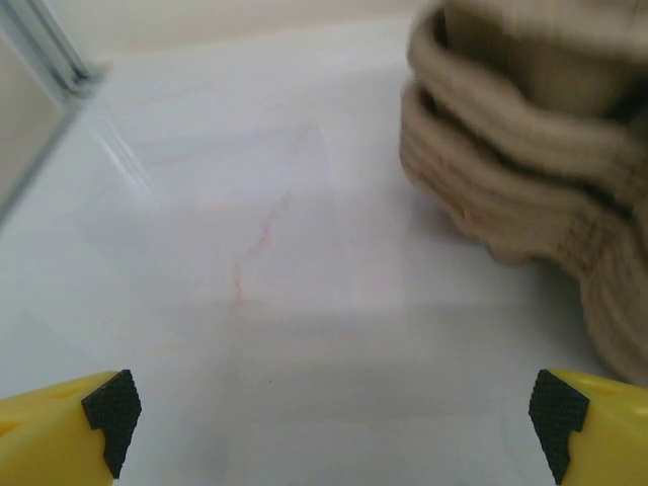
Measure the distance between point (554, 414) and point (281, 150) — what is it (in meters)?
0.234

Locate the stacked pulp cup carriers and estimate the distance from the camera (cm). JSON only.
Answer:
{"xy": [527, 172], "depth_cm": 13.2}

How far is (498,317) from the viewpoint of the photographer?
0.181 metres

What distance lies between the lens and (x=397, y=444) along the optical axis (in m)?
0.155

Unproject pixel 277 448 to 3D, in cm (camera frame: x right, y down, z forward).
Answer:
(-1.9, 8.4, 16.1)

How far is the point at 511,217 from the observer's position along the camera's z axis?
0.145 meters

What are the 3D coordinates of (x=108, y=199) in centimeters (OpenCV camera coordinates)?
(-15.0, -2.9, 27.5)

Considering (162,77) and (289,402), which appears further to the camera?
(162,77)

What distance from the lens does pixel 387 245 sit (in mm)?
216

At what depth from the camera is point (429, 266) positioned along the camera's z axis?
0.204m

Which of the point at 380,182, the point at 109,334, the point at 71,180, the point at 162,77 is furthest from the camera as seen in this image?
the point at 162,77

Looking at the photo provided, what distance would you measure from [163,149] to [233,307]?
6.34 inches

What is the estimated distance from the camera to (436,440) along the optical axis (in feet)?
0.506

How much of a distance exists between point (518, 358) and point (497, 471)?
4.6 centimetres

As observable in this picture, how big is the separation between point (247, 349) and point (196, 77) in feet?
0.924

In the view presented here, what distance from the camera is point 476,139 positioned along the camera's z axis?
0.140 metres

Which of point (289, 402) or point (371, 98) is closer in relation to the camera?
point (289, 402)

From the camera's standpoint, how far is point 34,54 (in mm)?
408
